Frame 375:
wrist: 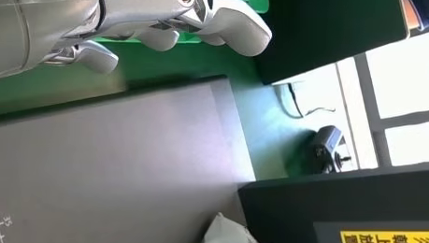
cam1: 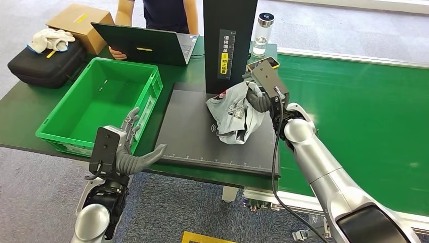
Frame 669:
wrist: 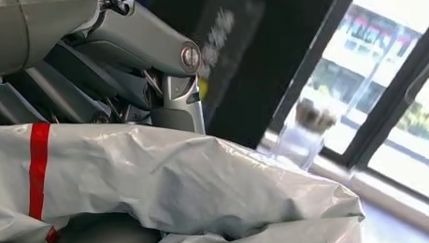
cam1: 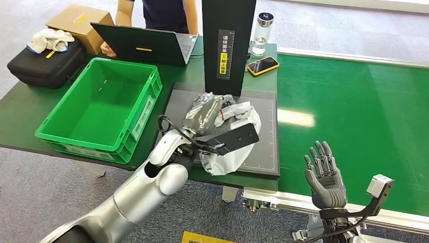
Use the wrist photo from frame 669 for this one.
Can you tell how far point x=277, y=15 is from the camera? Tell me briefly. 313 mm from the camera.
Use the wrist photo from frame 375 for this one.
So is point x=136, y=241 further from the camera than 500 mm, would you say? no
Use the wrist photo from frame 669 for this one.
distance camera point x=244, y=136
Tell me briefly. Point x=244, y=136 sits about 340 mm away.
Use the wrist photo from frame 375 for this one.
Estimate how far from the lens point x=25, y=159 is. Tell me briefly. About 273 mm.
